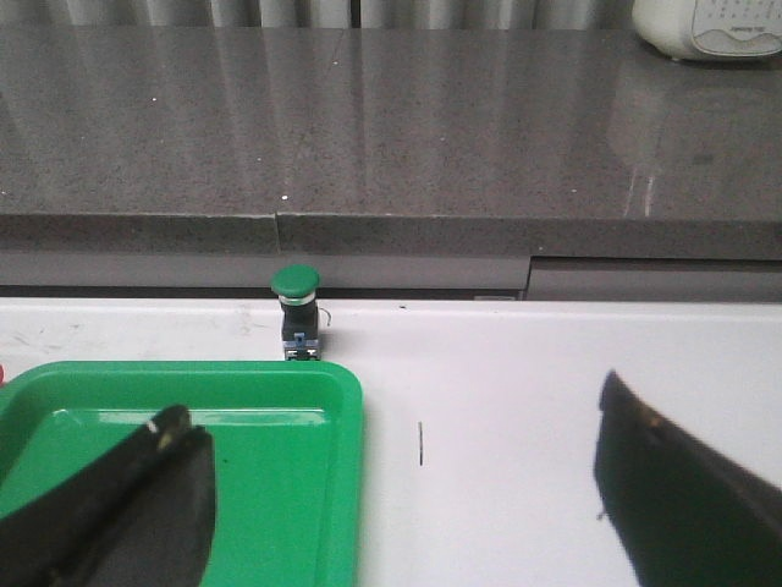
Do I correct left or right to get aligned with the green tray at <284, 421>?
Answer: Left.
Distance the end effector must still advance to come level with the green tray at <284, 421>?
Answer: Roughly 28.4 cm.
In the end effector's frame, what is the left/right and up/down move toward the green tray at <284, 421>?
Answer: Left by 8.2 cm / down by 18.5 cm.
